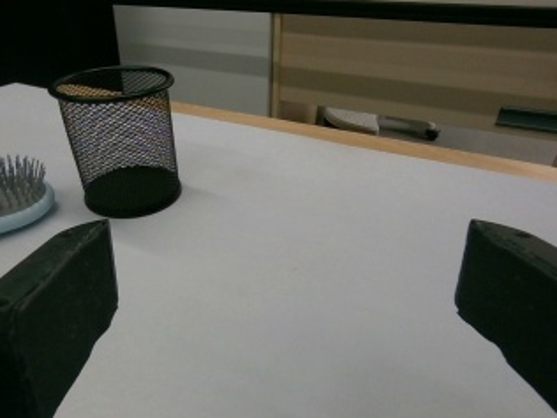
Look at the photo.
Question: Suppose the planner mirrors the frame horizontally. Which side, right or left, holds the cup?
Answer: right

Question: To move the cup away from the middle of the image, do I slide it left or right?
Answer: left

